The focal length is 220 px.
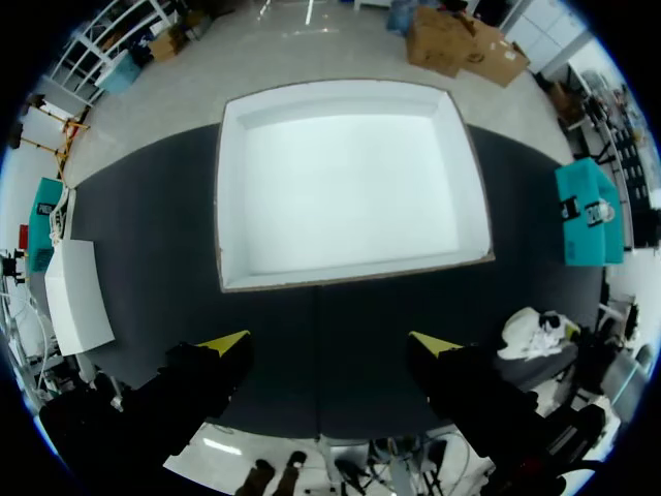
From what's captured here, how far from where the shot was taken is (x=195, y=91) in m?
0.85

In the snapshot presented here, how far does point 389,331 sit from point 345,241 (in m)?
0.17

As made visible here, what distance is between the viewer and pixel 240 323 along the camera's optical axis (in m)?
0.35

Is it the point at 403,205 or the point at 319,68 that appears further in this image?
the point at 319,68

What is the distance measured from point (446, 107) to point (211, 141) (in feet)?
1.49

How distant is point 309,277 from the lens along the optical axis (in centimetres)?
27.1

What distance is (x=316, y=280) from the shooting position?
251 millimetres

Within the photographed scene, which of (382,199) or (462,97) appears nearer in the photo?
(382,199)

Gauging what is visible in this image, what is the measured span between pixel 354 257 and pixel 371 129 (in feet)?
0.78

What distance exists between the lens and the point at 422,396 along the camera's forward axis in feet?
1.15

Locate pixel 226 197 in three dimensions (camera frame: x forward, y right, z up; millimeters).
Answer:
(276, -150, 80)

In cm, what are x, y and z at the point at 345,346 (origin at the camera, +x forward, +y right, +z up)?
(35.1, 2.2, -15.8)

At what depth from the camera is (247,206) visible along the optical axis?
34.9cm

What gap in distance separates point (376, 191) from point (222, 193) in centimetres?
24.1

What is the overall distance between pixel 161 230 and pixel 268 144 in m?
0.28

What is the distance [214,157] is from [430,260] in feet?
1.40

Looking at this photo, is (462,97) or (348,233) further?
(462,97)

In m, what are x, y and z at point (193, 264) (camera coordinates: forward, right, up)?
(0.351, -0.261, -0.018)

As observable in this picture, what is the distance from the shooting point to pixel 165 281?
35.1 centimetres

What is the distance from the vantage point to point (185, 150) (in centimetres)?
35.3

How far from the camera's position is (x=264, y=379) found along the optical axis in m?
0.35
